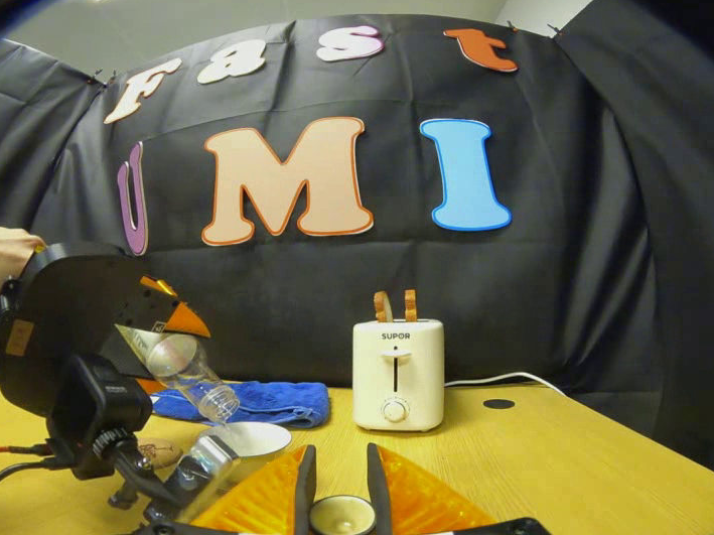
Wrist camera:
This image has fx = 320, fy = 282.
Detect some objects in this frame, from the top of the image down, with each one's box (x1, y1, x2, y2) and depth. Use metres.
blue foam letter: [419, 119, 512, 232], 0.577 m
white toaster: [352, 318, 444, 431], 0.403 m
blue towel: [152, 382, 329, 428], 0.461 m

